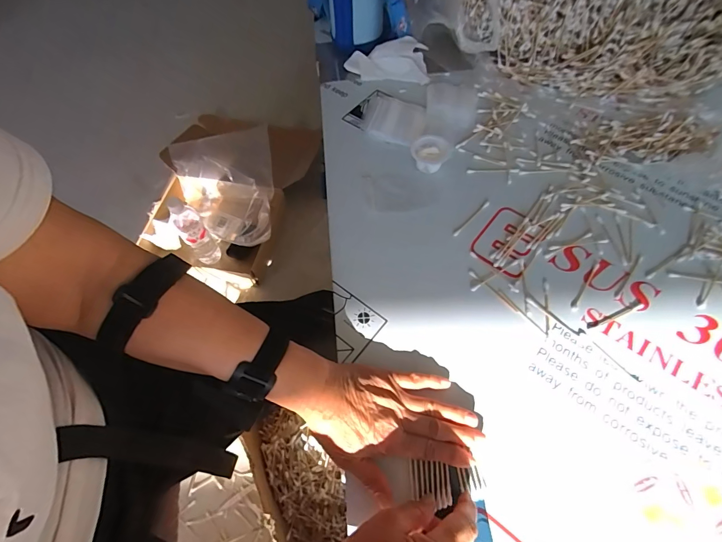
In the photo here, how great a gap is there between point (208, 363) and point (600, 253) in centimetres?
45.3

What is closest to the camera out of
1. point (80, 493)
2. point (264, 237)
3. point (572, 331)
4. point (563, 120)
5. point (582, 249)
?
point (80, 493)

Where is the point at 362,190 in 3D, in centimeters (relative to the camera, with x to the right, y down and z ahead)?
(0.2, -11.2, 50.4)

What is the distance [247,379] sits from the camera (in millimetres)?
305

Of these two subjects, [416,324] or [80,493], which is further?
[416,324]

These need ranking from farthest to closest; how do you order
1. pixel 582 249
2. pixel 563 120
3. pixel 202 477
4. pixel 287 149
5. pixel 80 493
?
pixel 287 149 → pixel 202 477 → pixel 563 120 → pixel 582 249 → pixel 80 493

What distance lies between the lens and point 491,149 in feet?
1.714

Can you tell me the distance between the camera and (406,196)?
497 millimetres

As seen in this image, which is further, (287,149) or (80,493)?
(287,149)

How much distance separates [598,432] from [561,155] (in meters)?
0.365

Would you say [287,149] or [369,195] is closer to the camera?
[369,195]

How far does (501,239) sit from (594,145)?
21.9 cm

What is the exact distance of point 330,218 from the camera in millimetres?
487

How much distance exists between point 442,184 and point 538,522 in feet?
1.280

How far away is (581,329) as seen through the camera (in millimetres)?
398

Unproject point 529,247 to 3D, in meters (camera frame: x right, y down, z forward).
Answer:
(0.209, -0.029, 0.447)

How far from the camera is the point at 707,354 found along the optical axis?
1.252 ft

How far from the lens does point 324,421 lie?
326 mm

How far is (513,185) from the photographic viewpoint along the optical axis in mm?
494

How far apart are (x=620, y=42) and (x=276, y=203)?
0.793 m

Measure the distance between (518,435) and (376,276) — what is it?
0.224 metres

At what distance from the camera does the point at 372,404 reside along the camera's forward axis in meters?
0.341

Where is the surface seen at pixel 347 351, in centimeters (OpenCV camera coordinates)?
(-1.5, 8.8, 39.8)
